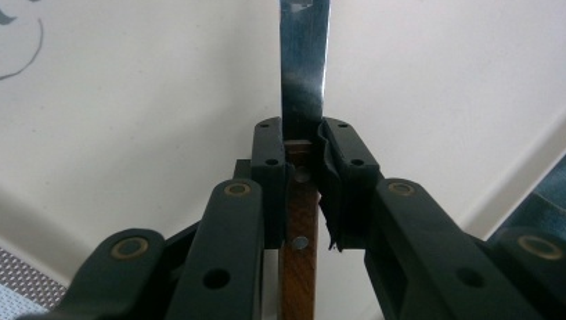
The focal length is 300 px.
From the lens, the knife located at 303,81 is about 0.092 meters away.
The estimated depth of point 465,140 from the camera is 0.160 meters.
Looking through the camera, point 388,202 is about 0.069 meters away.
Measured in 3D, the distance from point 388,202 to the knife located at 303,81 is 0.045 meters.
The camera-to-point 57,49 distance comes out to 0.094 meters.
